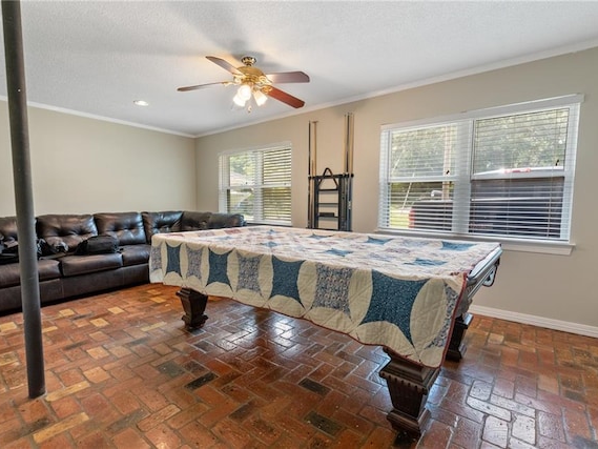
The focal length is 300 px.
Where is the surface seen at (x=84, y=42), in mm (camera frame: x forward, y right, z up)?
(2398, -1723, 1461)

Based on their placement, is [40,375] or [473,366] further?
[473,366]

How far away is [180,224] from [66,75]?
8.29 feet

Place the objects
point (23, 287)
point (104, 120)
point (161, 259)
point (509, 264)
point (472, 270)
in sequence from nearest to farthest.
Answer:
point (472, 270) < point (23, 287) < point (161, 259) < point (509, 264) < point (104, 120)

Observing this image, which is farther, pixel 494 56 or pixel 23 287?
pixel 494 56

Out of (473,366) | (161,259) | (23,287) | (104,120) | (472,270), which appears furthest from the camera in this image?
(104,120)

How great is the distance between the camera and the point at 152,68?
288cm

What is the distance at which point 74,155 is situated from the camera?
4330mm

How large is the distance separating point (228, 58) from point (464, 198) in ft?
8.73

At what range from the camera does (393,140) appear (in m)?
3.51

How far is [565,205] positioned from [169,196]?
5.63 meters

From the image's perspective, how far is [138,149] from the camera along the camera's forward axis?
5.07m

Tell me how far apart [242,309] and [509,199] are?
9.31 ft

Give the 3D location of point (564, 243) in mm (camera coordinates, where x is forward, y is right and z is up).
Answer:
(2601, 2325, -165)

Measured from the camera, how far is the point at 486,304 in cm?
299

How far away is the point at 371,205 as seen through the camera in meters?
3.67

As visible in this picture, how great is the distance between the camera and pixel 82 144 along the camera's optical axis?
14.4ft

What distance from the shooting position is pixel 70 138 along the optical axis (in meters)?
4.28

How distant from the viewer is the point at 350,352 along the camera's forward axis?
2220 millimetres

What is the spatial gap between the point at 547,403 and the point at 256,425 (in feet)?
5.32

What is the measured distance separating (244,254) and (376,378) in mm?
1158

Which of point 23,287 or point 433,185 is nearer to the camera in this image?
point 23,287

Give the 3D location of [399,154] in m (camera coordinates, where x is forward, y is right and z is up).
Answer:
(3.48, 1.18, 0.82)
